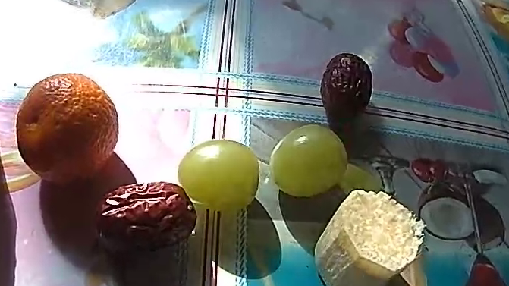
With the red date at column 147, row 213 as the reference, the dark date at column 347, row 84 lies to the right in the picture.
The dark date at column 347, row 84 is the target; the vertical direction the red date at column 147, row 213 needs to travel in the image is up.
